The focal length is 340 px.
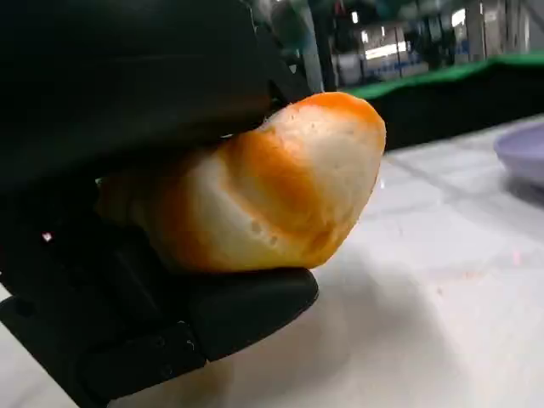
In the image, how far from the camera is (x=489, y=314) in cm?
11.3

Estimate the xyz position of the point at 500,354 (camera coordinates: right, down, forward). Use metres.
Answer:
(0.065, 0.044, 0.097)

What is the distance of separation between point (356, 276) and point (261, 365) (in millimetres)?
65

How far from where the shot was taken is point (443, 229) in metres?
0.18

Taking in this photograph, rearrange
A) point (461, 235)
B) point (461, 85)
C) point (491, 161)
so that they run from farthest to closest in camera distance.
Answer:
1. point (461, 85)
2. point (491, 161)
3. point (461, 235)

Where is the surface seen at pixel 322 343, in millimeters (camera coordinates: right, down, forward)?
(17, 50, 121)

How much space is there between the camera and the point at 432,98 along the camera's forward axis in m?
0.67

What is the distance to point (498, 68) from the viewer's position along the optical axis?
661 millimetres

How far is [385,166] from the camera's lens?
1.263ft

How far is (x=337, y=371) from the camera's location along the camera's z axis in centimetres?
10.6

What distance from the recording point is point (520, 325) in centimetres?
10.5

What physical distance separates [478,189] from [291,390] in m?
0.20

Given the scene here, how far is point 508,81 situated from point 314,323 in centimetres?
73.4

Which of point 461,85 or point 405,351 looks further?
point 461,85

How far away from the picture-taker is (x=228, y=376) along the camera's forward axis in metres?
0.12

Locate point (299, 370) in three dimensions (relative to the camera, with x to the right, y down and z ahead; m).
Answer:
(0.008, 0.055, 0.111)

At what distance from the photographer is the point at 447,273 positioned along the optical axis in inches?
5.64

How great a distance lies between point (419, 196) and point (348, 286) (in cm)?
12.7

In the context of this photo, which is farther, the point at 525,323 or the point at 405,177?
the point at 405,177

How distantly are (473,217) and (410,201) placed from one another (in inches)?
2.22

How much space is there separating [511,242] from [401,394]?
0.334 ft

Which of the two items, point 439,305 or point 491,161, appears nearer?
point 439,305

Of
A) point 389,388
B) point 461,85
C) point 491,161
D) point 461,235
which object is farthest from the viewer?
point 461,85
